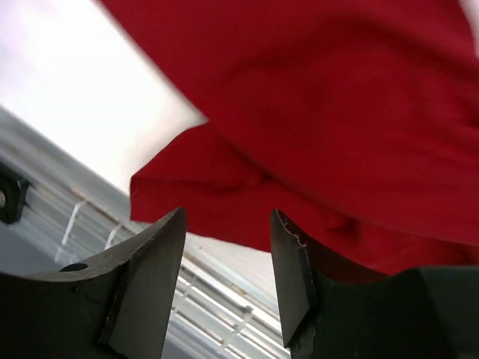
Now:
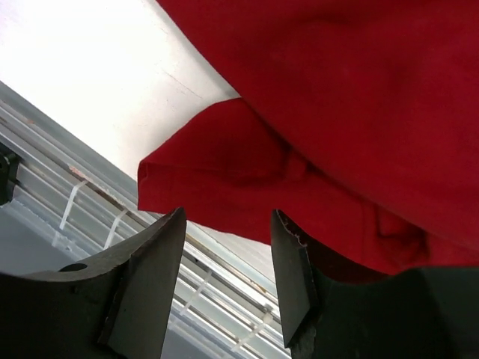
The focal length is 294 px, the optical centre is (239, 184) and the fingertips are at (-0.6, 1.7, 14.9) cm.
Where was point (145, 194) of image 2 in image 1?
[136, 205]
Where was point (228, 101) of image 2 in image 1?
[198, 126]
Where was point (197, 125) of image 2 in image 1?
[174, 146]
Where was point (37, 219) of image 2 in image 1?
[42, 237]
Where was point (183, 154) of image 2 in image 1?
[165, 169]
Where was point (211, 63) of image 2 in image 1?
[186, 96]
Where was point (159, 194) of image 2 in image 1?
[147, 204]
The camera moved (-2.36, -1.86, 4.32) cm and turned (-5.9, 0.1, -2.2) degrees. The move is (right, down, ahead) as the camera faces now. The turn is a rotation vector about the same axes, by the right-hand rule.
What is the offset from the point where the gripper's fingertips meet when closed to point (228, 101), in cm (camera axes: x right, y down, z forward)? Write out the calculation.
Match in image 1: (198, 126)
Lens distortion: small
Corrected for the turn = (198, 126) rotated by (5.9, -0.1, 2.2) degrees = (199, 92)
Shift in x = 199 - 228 = -29 px
Pixels from centre = 199 - 239 = -40 px
Depth = (focal length * move right - pixels from centre * move ahead) / shift = (294 * (-2.36) - (-40) * 4.32) / (-29) = (-693.84 - (-172.8)) / (-29) = -521.04 / (-29) = 18.0 cm
Right of the camera = (x - centre x) * depth / focal length = (228 - 239) * 18.0 / 294 = -0.7 cm
Down from the camera = (y - centre y) * depth / focal length = (101 - 184) * 18.0 / 294 = -5.1 cm
Offset = (right, down, depth) - fingertips = (-0.7, -5.1, 18.0) - (-0.6, 1.7, 14.9) = (-0.1, -6.8, 3.1) cm
Is that point where the fingertips would close? no
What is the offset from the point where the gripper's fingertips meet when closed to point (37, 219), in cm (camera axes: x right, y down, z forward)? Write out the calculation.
Match in image 1: (42, 237)
Lens distortion: small
Corrected for the turn = (42, 237) rotated by (5.9, -0.1, 2.2) degrees = (42, 199)
Shift in y = 199 - 219 = -20 px
Pixels from centre = 199 - 184 = 15 px
Depth = (focal length * move down - pixels from centre * move ahead) / shift = (294 * (-1.86) - 15 * 4.32) / (-20) = (-546.84 - 64.8) / (-20) = -611.64 / (-20) = 30.6 cm
Right of the camera ≈ -21.3 cm
Down from the camera ≈ 3.7 cm
Offset = (right, down, depth) - fingertips = (-21.3, 3.7, 30.6) - (-0.6, 1.7, 14.9) = (-20.7, 2.0, 15.7) cm
Is that point where the fingertips would close? no
